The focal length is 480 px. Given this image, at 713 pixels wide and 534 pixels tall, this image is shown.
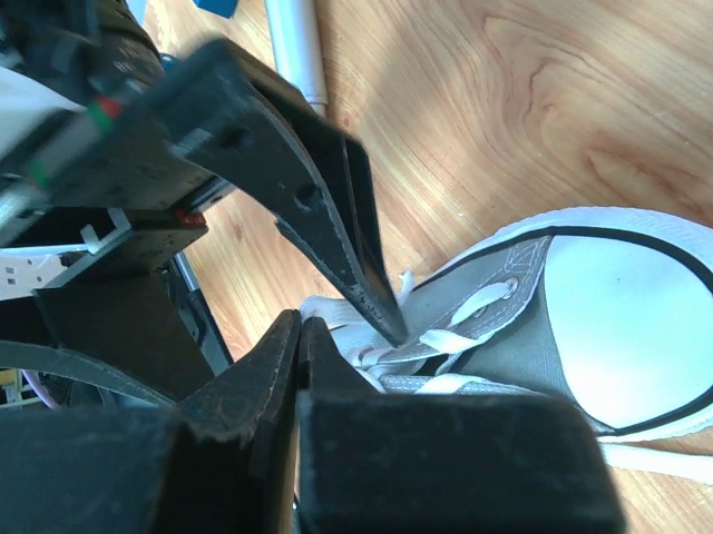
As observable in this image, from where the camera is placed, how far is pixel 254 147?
0.11 m

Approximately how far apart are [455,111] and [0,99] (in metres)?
0.21

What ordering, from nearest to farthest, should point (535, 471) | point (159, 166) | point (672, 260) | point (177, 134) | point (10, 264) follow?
1. point (535, 471)
2. point (177, 134)
3. point (159, 166)
4. point (672, 260)
5. point (10, 264)

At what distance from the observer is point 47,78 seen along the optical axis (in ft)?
0.43

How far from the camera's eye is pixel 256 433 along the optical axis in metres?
0.06

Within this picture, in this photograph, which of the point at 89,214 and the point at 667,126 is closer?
the point at 89,214

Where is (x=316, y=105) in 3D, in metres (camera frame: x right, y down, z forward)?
(-0.026, -0.107, 0.313)

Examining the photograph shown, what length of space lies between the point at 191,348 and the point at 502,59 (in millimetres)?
197

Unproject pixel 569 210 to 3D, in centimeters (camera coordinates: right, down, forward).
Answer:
(8.2, -2.2, 19.0)

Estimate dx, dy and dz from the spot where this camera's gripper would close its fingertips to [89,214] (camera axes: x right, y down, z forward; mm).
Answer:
(-76, -36, 11)

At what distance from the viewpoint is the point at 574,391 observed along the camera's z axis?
0.17 m

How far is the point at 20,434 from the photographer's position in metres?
0.03

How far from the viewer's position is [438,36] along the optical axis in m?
0.25

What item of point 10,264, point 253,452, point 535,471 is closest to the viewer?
point 535,471

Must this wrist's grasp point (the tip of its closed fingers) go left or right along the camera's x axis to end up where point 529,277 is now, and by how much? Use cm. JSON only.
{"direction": "right", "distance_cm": 8.2}

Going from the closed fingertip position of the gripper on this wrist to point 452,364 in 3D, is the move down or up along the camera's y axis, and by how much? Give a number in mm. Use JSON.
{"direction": "down", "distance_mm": 23}

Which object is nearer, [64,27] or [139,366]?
[64,27]

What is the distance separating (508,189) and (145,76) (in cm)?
16.6

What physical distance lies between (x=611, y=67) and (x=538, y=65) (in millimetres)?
31

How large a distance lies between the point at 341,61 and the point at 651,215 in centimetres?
21.8

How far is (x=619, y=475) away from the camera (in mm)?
210

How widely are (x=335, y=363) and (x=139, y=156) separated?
0.07 meters

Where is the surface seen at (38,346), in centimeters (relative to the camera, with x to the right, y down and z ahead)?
(-10.4, 2.6, 14.8)

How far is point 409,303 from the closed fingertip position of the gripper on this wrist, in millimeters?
109

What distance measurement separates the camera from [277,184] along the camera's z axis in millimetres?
124

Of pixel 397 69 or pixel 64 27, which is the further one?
pixel 397 69

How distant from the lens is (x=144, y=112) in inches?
3.96
